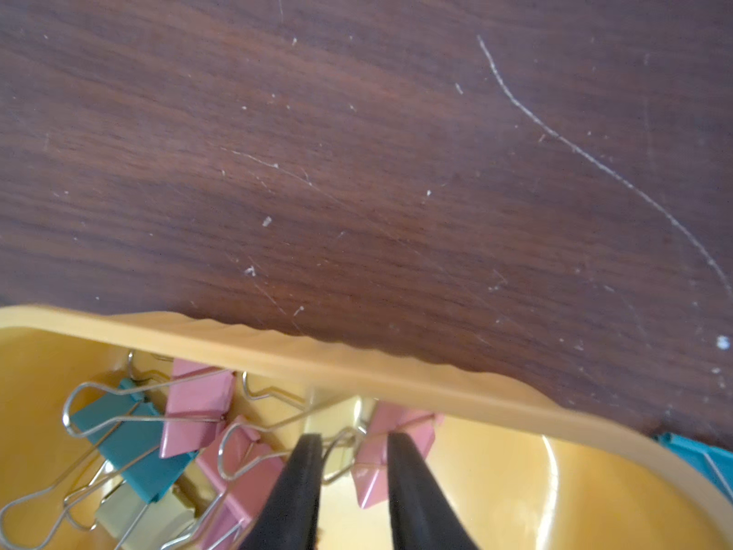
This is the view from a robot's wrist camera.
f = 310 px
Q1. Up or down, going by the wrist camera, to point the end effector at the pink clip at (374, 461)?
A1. down

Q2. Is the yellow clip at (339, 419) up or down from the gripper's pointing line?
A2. down

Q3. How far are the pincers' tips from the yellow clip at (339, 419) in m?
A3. 0.050m

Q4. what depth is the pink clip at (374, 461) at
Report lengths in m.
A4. 0.133m

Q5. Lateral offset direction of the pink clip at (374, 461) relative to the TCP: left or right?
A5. right

